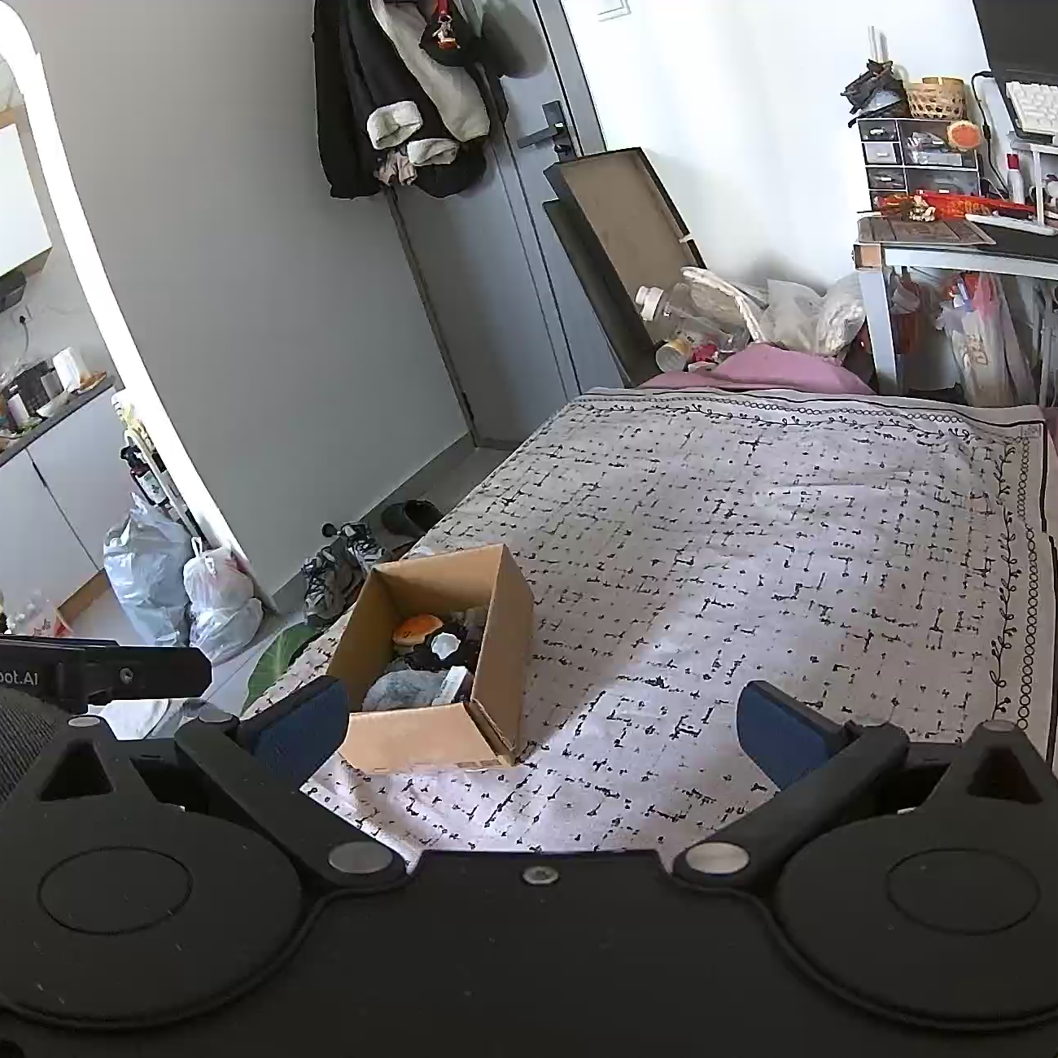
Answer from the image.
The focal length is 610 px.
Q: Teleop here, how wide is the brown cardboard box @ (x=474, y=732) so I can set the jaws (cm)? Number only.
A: 18.8
